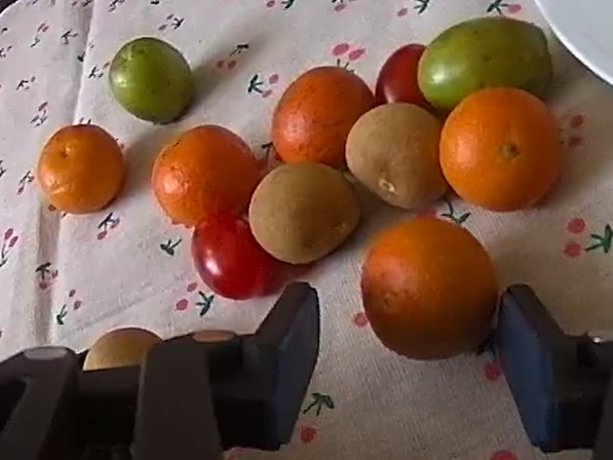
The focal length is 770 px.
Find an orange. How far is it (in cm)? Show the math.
Position in the image: (497, 148)
Opposite edges: (500, 87), (500, 211)
Span in pixels = 211 − 87 = 124 px
Real span ≈ 2.9 cm
Distance = focal length × real span / span in pixels = 770 × 2.9 / 124 = 18.0 cm
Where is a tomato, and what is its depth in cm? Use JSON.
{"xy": [229, 259], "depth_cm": 19.8}
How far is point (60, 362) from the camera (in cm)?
8.4
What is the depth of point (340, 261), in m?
0.198
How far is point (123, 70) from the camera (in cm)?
25.9
